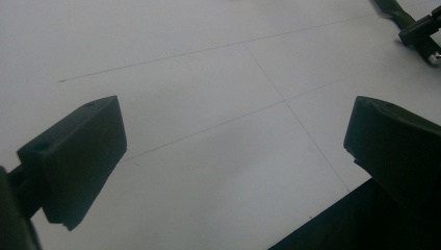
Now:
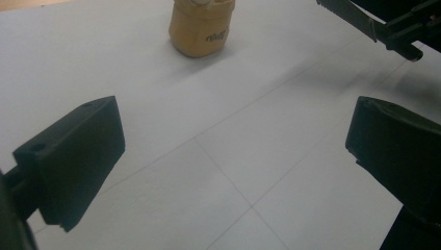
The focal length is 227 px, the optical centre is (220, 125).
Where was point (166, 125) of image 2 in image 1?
[220, 28]
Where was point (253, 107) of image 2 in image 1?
[298, 34]
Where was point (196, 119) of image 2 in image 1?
[246, 30]
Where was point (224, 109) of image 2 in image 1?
[271, 29]
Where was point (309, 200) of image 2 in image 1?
[336, 111]
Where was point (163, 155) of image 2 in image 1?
[215, 47]
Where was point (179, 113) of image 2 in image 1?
[232, 22]
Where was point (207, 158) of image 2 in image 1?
[251, 59]
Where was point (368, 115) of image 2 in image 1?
on the gripper
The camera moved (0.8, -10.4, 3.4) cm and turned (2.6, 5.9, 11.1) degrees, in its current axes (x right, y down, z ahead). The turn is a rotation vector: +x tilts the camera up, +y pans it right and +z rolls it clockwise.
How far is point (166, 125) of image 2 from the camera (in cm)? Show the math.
Match in image 1: (220, 28)
Lens distortion: small
Corrected for the turn = (220, 28) rotated by (-2.6, -5.9, -11.1) degrees = (179, 43)
Disparity in y = 43 − 125 = -82 px
Pixels from centre = 43 − 125 = -82 px
Depth = (focal length × move down − pixels from centre × move ahead) ÷ disparity = (227 × (-10.4) − (-82) × 3.4) ÷ (-82) = (-2360.8 − (-278.8)) ÷ (-82) = -2082 ÷ (-82) = 25.4 cm
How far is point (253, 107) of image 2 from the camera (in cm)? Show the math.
Match in image 1: (298, 34)
Lens distortion: small
Corrected for the turn = (298, 34) rotated by (-2.6, -5.9, -11.1) degrees = (255, 37)
Disparity in y = 37 − 107 = -70 px
Pixels from centre = 37 − 125 = -88 px
Depth = (focal length × move down − pixels from centre × move ahead) ÷ disparity = (227 × (-10.4) − (-88) × 3.4) ÷ (-70) = (-2360.8 − (-299.2)) ÷ (-70) = -2061.6 ÷ (-70) = 29.5 cm
